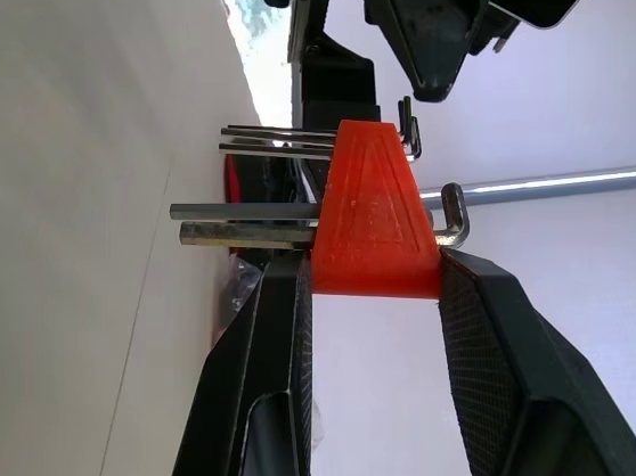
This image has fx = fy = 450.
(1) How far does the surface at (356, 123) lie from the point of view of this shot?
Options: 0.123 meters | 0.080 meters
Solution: 0.123 meters
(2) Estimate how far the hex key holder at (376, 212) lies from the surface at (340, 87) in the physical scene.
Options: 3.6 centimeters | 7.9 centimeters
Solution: 7.9 centimeters
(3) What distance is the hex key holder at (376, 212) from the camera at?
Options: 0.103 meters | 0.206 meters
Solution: 0.103 meters
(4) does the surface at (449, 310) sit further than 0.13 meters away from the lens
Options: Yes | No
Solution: No
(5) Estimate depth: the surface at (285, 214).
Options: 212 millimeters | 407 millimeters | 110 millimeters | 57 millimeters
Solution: 110 millimeters
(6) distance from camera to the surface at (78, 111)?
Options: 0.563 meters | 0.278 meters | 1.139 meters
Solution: 0.278 meters
